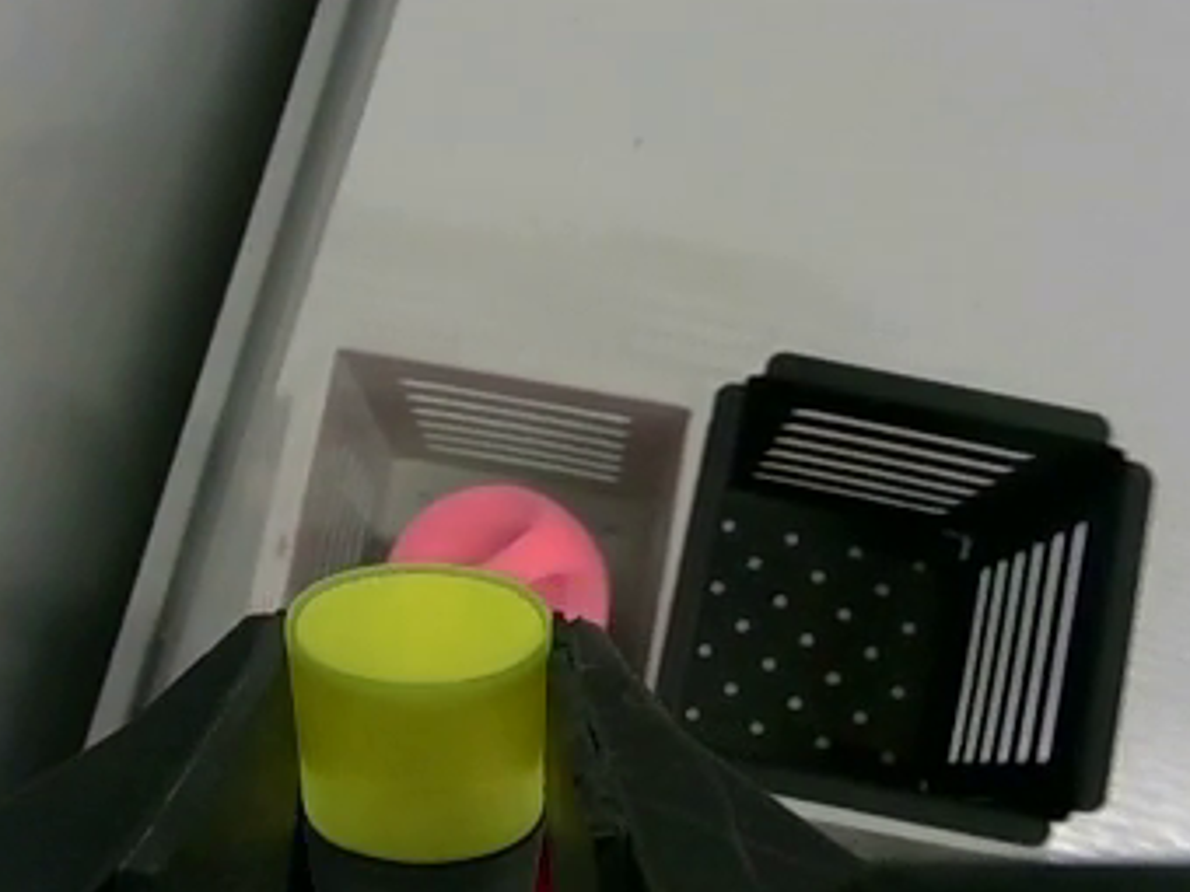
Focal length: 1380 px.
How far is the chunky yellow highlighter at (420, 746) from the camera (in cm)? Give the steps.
Actual span ≈ 3.0 cm
Endpoints: (420, 568), (420, 862)
Apparent span = 862 - 568 = 294 px
Distance from the camera = focal length × actual span / apparent span = 1380 × 3.0 / 294 = 14.1 cm
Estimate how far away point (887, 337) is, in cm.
38.2
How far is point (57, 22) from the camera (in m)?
0.406
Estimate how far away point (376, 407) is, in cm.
32.2
